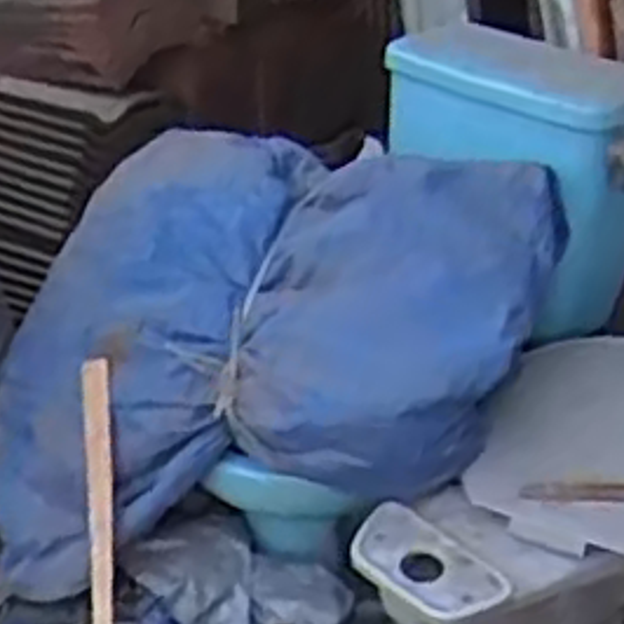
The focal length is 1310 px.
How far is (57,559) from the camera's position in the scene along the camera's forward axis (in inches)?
71.64

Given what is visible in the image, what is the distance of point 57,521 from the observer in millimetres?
1816

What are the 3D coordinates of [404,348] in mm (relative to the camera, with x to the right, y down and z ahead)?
(116, 46, 1671)

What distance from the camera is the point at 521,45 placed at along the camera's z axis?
207.0 cm

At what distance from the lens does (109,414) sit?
1.783 m

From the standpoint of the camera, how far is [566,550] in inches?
64.51

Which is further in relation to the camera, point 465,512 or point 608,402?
point 608,402

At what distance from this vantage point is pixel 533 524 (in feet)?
5.388

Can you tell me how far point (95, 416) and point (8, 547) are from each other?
0.914ft

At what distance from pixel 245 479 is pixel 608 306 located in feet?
2.208

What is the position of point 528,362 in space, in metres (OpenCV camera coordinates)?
(0.304, 0.071, 1.866)

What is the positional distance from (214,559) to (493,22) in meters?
0.960

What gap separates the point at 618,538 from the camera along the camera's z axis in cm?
163.4

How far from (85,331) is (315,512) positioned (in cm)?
40.2

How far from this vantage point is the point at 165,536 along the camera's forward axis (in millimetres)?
1808

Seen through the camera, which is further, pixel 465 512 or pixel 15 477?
pixel 15 477

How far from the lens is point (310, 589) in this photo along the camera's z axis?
182.3 centimetres

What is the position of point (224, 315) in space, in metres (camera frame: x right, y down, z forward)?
(-0.119, 0.005, 1.766)

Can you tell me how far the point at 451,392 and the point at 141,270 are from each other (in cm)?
44.5

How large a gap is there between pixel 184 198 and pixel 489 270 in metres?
0.434
